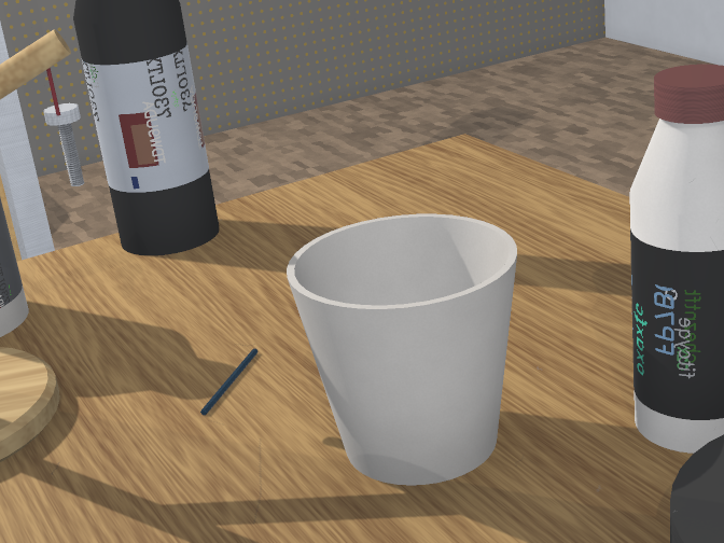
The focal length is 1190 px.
For my depth test, please say which of the bolt at (x=67, y=138) and the spot at pixel (x=54, y=326) is the farther object. Ranking the bolt at (x=67, y=138) and the spot at pixel (x=54, y=326) by depth, the farther comes out as the spot at pixel (x=54, y=326).
camera to the bottle at (x=697, y=264) distance pls
Give it in cm. The distance from the camera to the bottle at (x=697, y=264) is 42.1cm.
Tell me how far it is between the spot at pixel (x=311, y=217) and the spot at pixel (x=533, y=209). Give it in cm. The Euclidean distance from the spot at pixel (x=311, y=217) to the spot at pixel (x=533, y=209) measures 13.6cm.
How far into the scene is the spot at pixel (x=88, y=314), counting from the camera? Give it in cm. The z-distance from the camera to the spot at pixel (x=88, y=314) is 63.6cm.
